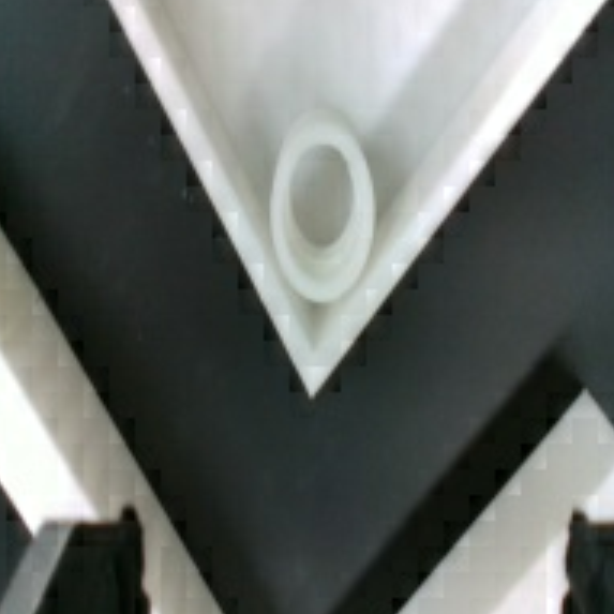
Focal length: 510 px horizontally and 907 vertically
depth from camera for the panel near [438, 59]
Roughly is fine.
0.18 metres
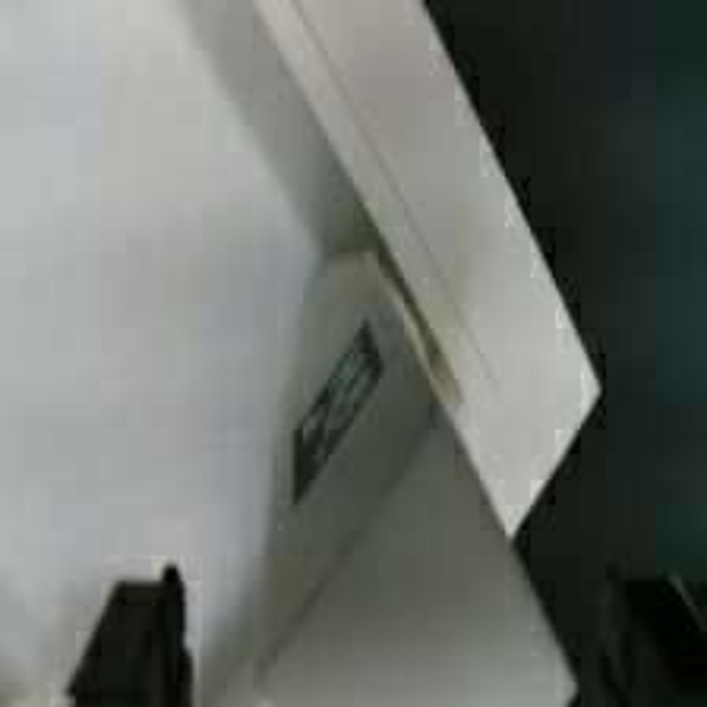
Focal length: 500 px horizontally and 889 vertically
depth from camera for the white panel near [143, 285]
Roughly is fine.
0.14 metres
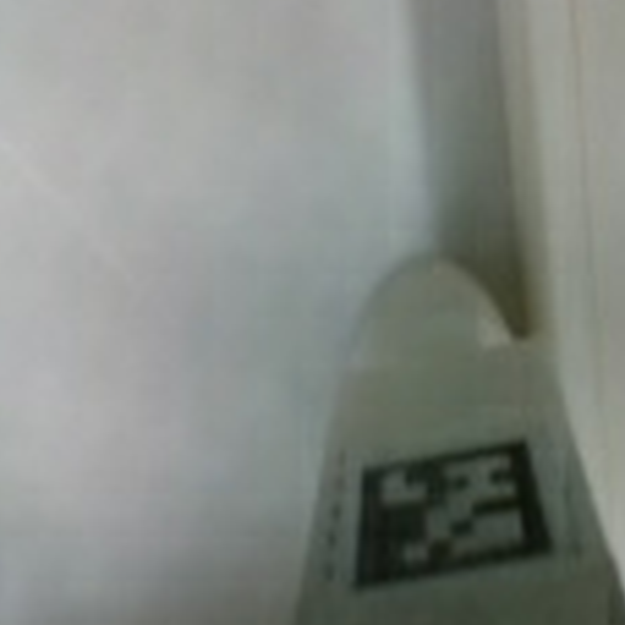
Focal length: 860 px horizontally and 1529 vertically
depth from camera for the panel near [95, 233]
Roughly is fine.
0.15 metres
